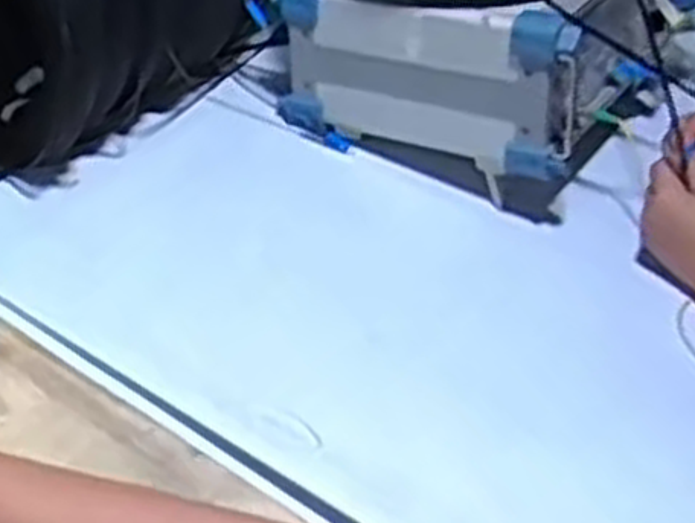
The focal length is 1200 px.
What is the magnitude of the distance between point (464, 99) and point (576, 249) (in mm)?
171

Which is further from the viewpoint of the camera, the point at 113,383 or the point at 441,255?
the point at 441,255

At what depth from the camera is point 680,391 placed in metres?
1.018

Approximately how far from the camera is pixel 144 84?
3.546ft

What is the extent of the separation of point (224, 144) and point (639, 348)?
1.401ft

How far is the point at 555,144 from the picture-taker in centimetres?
110.3

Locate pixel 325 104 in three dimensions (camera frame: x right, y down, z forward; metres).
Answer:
(-0.022, -0.154, 1.182)

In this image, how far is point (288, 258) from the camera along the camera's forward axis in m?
1.064

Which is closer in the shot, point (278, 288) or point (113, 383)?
point (113, 383)

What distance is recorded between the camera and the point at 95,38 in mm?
982

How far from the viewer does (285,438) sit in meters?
0.875

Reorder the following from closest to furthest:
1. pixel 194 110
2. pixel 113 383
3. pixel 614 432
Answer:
pixel 113 383
pixel 614 432
pixel 194 110

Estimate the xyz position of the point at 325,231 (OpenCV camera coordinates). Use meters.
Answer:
(-0.021, -0.028, 1.096)

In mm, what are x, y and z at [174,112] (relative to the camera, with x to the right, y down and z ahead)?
(-177, -153, 1213)

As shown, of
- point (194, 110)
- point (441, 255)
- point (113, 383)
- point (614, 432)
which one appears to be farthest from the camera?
point (194, 110)

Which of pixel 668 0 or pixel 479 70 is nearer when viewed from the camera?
pixel 479 70

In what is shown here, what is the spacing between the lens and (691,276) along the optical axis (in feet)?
3.508

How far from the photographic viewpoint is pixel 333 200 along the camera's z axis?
112.3 cm

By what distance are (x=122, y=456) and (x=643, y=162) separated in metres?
0.630

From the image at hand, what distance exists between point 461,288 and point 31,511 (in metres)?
0.736

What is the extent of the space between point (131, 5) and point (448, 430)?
17.66 inches

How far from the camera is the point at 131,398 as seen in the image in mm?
878

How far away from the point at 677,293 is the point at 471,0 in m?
0.309
